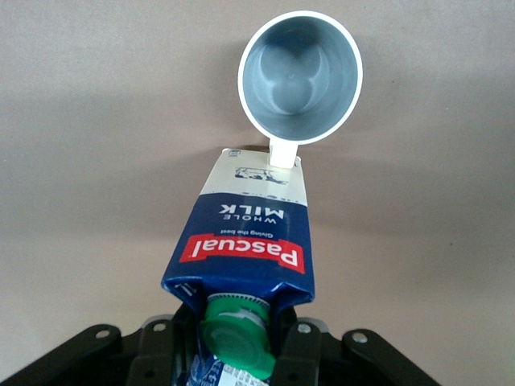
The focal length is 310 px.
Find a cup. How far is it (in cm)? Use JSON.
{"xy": [301, 68], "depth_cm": 28.3}
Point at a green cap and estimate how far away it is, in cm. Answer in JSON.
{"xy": [233, 326], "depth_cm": 11.6}
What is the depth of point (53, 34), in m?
0.281
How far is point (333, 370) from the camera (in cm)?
10.6
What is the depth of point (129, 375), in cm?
8.4
